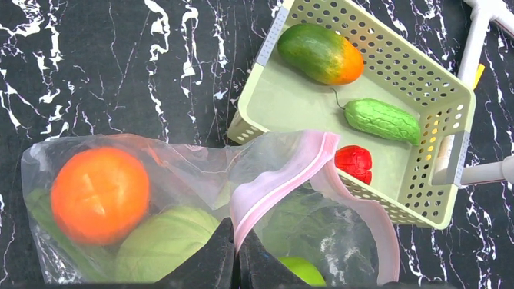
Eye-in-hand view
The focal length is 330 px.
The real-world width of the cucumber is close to 44 millimeters.
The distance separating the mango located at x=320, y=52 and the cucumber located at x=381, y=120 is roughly 122 millimeters.
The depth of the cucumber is 439 millimeters.
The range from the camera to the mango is 408 millimeters.
